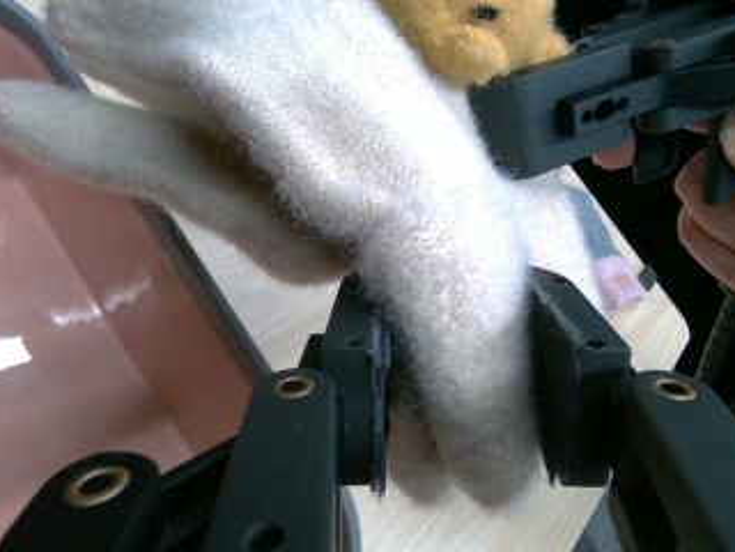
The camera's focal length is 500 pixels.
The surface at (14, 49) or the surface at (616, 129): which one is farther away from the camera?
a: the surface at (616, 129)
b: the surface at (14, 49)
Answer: b
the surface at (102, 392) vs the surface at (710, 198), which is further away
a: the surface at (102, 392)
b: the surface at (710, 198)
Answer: a
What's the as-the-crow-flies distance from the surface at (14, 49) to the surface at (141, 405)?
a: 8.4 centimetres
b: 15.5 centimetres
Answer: b
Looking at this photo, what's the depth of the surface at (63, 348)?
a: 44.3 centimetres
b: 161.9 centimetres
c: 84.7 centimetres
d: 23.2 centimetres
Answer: d
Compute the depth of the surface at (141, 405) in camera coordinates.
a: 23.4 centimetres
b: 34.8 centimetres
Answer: a
